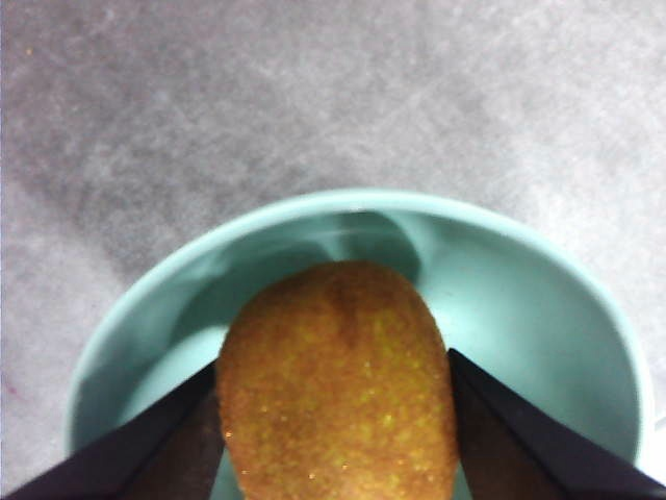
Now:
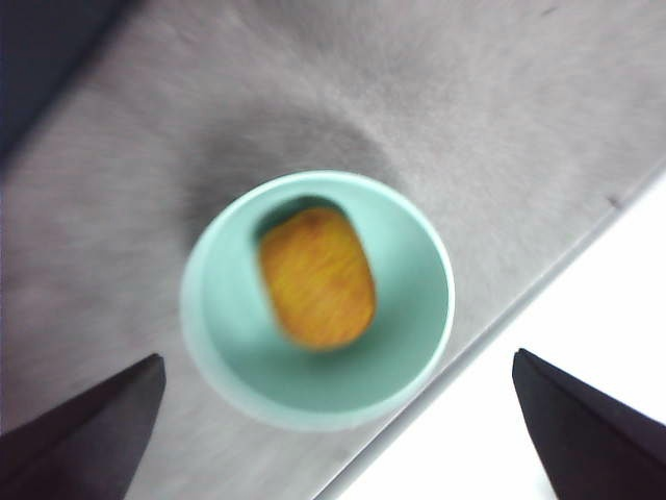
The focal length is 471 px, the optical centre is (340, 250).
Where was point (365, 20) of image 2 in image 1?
out of view
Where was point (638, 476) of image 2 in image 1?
on the gripper
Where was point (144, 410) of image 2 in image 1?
on the gripper
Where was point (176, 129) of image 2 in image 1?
[106, 21]
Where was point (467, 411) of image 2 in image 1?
out of view
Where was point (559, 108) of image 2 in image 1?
out of view
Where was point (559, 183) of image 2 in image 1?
out of view
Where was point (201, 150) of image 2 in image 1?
[153, 74]
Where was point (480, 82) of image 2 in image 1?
out of view
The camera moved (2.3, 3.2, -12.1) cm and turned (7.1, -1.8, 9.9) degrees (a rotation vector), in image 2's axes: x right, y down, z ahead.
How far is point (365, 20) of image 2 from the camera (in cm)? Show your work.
Match in image 1: out of view, so can't triangulate
Depth by eye: about 23.8 cm
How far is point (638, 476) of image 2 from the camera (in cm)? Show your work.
Match in image 1: it moves with the camera, so can't triangulate
Depth by eye: about 7.7 cm
